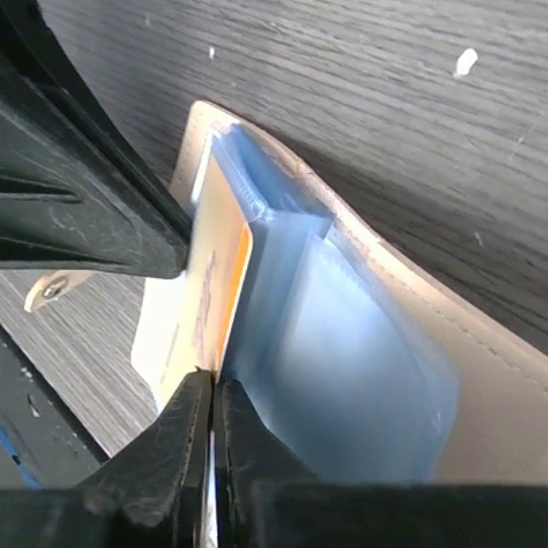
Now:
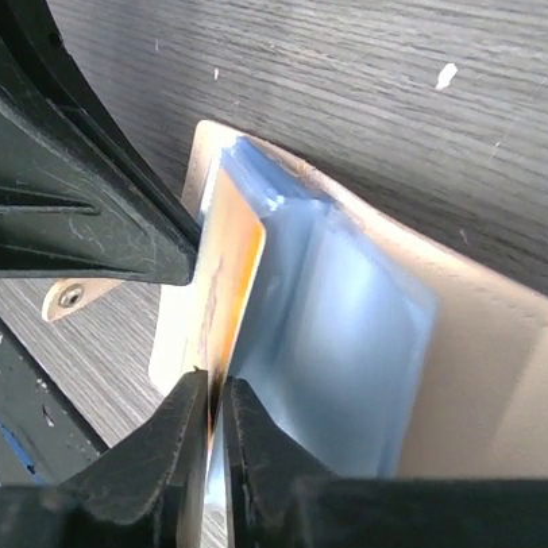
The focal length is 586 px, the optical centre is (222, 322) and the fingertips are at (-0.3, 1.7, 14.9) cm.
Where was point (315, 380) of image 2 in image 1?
[303, 387]
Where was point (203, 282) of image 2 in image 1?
[195, 276]
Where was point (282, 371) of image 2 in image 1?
[271, 376]
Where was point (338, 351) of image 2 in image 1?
[329, 366]
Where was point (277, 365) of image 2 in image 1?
[266, 369]
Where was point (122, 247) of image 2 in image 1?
[105, 238]
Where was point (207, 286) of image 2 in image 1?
[200, 280]
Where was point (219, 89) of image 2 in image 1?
[214, 70]
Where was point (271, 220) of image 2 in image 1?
[260, 227]
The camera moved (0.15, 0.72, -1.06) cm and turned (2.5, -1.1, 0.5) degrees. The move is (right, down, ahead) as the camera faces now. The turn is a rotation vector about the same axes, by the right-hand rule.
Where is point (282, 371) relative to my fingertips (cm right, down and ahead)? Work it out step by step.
Same point in image 1: (271, 376)
Lens distortion: small
Without the rotation = (271, 376) rotated by (-2.5, 1.1, -0.5) degrees = (283, 402)
Disparity in y = 402 - 371 = 31 px
Pixels from centre = 402 - 322 = 80 px
Depth = (focal length * move down - pixels from centre * move ahead) / disparity = (586 * 0.72 - 80 * (-1.06)) / 31 = (421.92 - (-84.8)) / 31 = 506.72 / 31 = 16.3 cm
Right of the camera = (x - centre x) * depth / focal length = (282 - 222) * 16.3 / 586 = 1.7 cm
Down from the camera = (y - centre y) * depth / focal length = (371 - 322) * 16.3 / 586 = 1.4 cm
Offset = (right, down, depth) - fingertips = (1.7, 1.4, 16.3) - (-0.3, 1.7, 14.9) = (2.0, -0.3, 1.4) cm
Would closing now pinch that exact spot? maybe
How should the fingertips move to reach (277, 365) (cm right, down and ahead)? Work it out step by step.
Same point in image 1: (266, 369)
Lens distortion: small
Without the rotation = (266, 369) rotated by (-2.5, 1.1, -0.5) degrees = (278, 395)
Disparity in y = 395 - 365 = 30 px
Pixels from centre = 395 - 322 = 73 px
Depth = (focal length * move down - pixels from centre * move ahead) / disparity = (586 * 0.72 - 73 * (-1.06)) / 30 = (421.92 - (-77.38)) / 30 = 499.3 / 30 = 16.6 cm
Right of the camera = (x - centre x) * depth / focal length = (277 - 222) * 16.6 / 586 = 1.6 cm
Down from the camera = (y - centre y) * depth / focal length = (365 - 322) * 16.6 / 586 = 1.2 cm
Offset = (right, down, depth) - fingertips = (1.6, 1.2, 16.6) - (-0.3, 1.7, 14.9) = (1.9, -0.5, 1.7) cm
Would closing now pinch that exact spot? maybe
